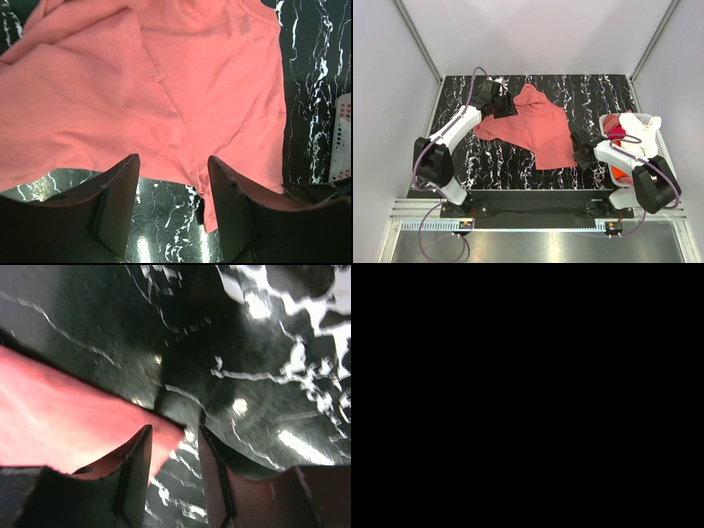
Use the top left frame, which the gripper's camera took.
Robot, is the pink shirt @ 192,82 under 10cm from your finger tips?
no

